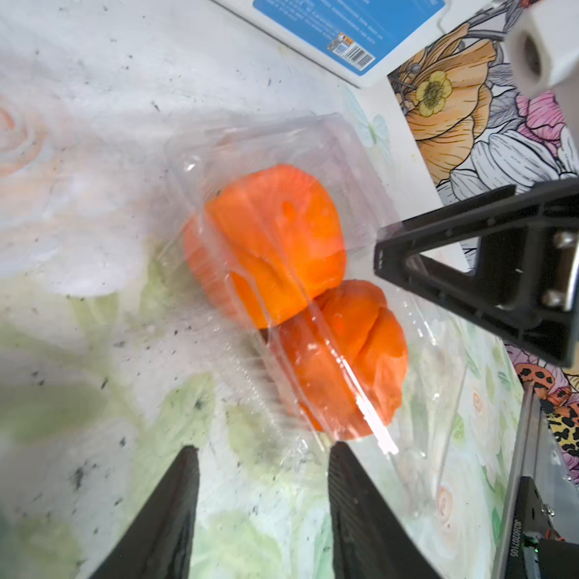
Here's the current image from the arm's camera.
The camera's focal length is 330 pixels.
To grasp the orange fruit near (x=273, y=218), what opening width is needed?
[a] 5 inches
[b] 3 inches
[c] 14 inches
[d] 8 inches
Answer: [b] 3 inches
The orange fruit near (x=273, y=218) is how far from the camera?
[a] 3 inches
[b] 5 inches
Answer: [b] 5 inches
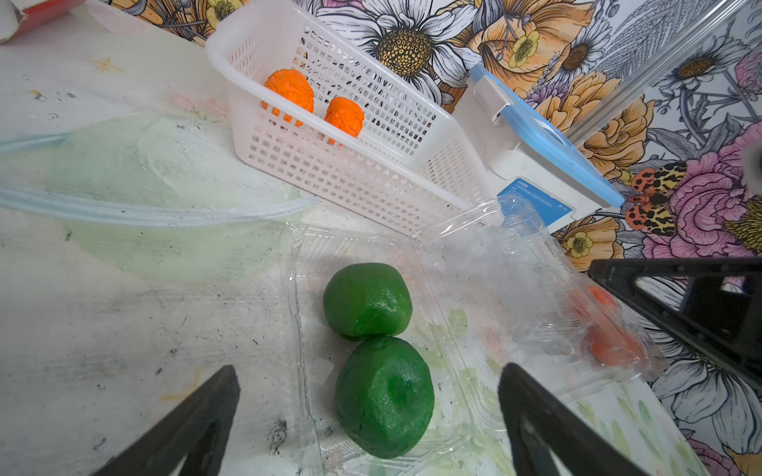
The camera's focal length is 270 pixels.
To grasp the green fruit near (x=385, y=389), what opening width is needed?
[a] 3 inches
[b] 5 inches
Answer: [a] 3 inches
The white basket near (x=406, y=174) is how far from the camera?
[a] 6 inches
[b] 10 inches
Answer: [b] 10 inches
